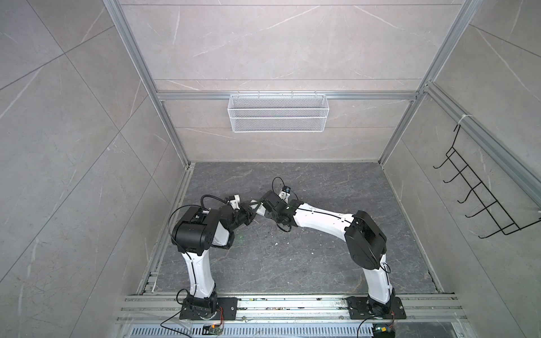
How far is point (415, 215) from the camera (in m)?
1.01
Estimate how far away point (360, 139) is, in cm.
114.9
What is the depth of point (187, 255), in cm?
55.4
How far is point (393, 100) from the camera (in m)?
0.97
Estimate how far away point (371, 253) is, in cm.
51.2
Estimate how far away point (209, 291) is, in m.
0.64
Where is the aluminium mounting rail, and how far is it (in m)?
(135, 309), 0.761 m
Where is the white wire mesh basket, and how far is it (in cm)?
(303, 115), 90.2 cm
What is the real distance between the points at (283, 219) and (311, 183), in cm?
51.3
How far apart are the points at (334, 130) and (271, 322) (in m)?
0.92
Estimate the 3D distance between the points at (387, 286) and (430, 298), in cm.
33.5
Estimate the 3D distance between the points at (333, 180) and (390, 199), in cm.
30.7
